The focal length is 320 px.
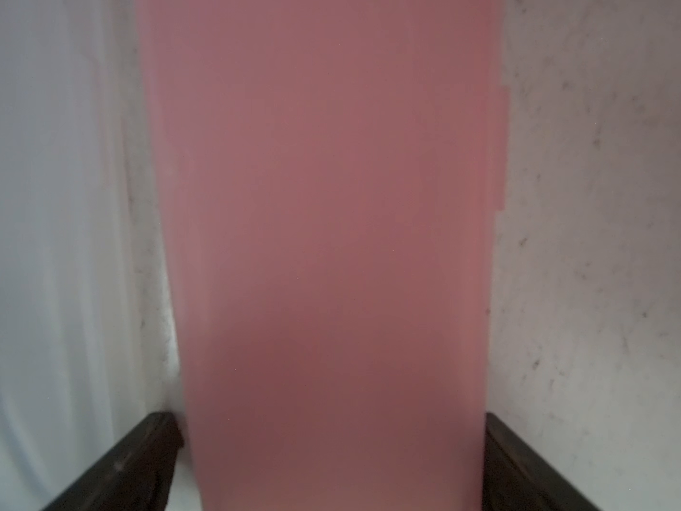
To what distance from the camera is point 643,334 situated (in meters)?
0.103

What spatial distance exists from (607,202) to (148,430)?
0.138 meters

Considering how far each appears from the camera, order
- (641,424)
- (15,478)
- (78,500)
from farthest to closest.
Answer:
(641,424)
(15,478)
(78,500)

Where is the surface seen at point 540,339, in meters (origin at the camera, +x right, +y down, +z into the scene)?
(0.061, 0.024, 0.101)

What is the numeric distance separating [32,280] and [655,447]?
0.192 metres

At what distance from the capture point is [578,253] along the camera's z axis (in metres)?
0.097

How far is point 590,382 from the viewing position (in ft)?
0.345

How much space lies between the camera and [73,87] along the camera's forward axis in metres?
0.076

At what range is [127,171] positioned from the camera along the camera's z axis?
0.080 m

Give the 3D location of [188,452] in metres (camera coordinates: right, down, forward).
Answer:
(-0.044, 0.053, 0.093)

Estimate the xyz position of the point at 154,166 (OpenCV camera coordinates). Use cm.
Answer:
(-4.7, -2.1, 7.9)

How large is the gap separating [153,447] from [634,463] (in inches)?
5.86

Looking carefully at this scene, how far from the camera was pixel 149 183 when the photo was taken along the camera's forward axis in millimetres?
81

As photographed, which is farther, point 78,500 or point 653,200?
point 653,200

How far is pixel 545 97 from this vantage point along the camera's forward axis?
3.51 inches

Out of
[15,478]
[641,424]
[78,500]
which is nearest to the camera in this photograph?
[78,500]

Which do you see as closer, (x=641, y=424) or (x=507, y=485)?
(x=507, y=485)

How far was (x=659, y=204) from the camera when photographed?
0.096 m

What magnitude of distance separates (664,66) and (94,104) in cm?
15.1

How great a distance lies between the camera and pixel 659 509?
115mm

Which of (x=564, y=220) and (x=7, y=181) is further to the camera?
(x=564, y=220)

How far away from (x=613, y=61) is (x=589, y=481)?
122mm
